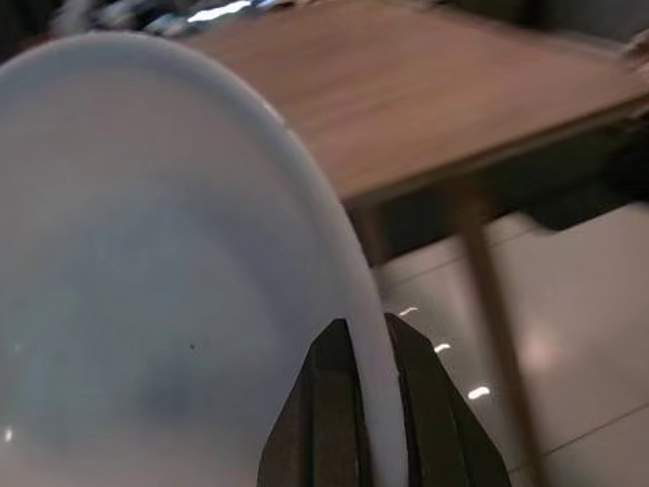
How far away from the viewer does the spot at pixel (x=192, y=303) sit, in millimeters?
120
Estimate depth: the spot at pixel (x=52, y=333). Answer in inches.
6
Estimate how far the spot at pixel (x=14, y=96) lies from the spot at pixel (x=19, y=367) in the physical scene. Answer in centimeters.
7
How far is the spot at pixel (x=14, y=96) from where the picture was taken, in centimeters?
12
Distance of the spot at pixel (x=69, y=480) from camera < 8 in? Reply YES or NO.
YES.
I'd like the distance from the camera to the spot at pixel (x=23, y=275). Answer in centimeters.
14
